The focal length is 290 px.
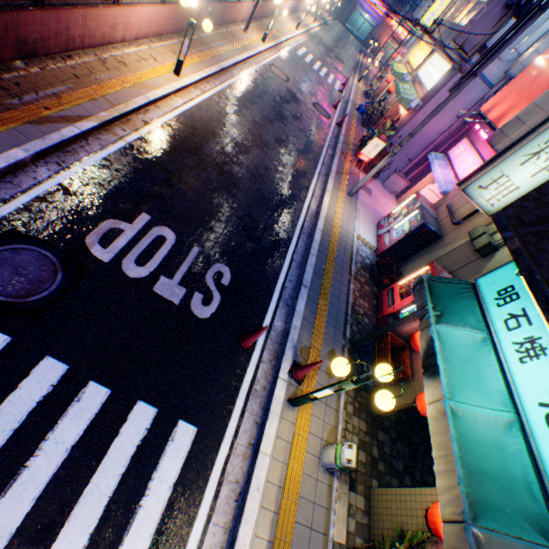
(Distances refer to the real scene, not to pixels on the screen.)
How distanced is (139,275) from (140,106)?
530 centimetres

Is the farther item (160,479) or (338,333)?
(338,333)

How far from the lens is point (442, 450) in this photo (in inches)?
142

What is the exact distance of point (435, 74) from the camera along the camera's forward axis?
1494cm

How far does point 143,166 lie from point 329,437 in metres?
7.49

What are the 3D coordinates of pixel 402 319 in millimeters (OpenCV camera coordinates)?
(2984, 1050, 6743)

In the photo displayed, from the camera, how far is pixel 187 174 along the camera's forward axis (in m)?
7.87

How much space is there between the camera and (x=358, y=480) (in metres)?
5.71

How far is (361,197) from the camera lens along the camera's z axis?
43.7ft

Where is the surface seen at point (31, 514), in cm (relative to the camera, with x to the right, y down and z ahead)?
(-282, 278, 334)

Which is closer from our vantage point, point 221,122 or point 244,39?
point 221,122

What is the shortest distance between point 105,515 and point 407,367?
19.5 feet

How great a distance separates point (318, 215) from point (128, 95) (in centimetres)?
675

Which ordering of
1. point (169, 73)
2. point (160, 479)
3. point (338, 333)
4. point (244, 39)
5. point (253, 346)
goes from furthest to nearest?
point (244, 39), point (169, 73), point (338, 333), point (253, 346), point (160, 479)

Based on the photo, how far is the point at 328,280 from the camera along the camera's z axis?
28.0 feet

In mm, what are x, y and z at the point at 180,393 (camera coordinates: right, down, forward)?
(-1595, 2023, 4902)

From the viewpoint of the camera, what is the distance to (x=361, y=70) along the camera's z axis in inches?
1302

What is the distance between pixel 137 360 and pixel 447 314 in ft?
17.8

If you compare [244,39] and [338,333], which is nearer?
[338,333]

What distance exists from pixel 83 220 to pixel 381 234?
10098 millimetres

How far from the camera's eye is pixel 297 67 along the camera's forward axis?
19.7 metres

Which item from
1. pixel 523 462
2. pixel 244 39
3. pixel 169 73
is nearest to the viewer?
pixel 523 462

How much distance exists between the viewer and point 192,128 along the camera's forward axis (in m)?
9.10
